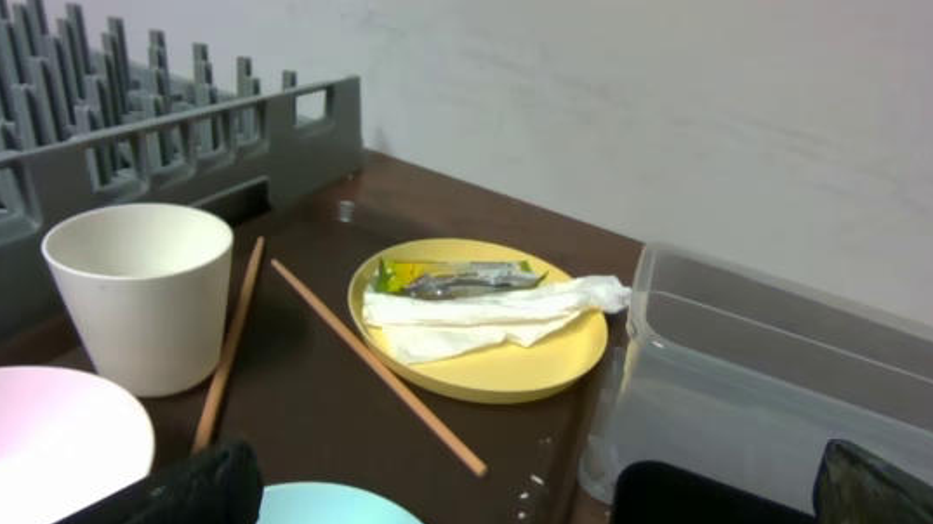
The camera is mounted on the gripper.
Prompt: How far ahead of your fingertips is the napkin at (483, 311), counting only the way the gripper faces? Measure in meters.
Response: 0.285

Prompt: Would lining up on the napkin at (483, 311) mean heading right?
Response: No

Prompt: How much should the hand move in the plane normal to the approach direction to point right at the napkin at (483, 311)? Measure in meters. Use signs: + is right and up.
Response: (-0.035, -0.115)

